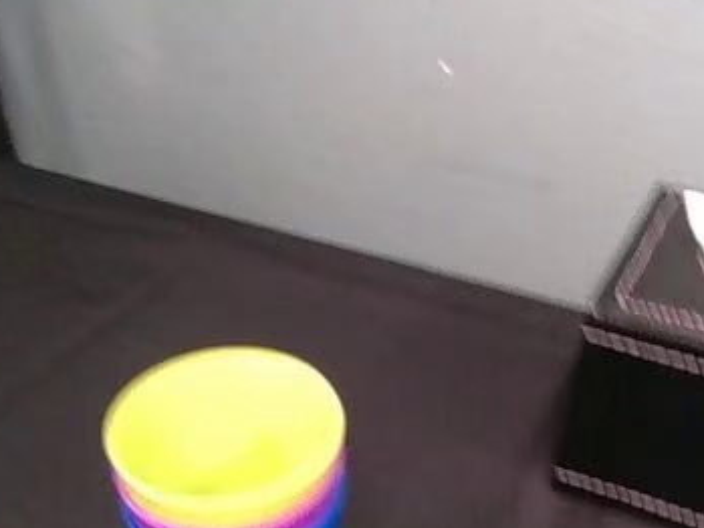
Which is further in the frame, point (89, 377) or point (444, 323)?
point (444, 323)

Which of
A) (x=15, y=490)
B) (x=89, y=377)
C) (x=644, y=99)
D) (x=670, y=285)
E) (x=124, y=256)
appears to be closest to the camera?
(x=670, y=285)

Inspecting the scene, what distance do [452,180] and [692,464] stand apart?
494mm

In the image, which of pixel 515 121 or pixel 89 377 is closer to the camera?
pixel 89 377

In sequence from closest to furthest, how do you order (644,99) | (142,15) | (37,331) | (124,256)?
(37,331) → (124,256) → (644,99) → (142,15)

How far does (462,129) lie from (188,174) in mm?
342

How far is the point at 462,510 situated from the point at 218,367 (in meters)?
0.136

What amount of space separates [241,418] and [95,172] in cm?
80.5

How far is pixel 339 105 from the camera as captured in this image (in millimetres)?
783

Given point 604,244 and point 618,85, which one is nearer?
point 618,85

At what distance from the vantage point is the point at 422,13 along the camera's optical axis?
701 millimetres

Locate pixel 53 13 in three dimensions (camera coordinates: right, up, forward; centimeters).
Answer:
(-31.8, 26.7, 91.5)

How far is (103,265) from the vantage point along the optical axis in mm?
504

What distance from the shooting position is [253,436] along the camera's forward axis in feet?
0.829

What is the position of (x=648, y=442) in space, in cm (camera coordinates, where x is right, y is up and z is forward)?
(11.5, -6.9, 29.4)

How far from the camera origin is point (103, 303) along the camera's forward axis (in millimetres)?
467

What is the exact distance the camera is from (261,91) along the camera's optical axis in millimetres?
822

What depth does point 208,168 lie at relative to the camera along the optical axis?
2.966 feet

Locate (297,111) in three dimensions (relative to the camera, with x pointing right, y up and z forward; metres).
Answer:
(-0.052, 0.149, 0.812)

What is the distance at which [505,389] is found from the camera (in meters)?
0.393

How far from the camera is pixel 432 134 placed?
0.744 m

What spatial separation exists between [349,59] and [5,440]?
496mm

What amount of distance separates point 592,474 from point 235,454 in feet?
0.501
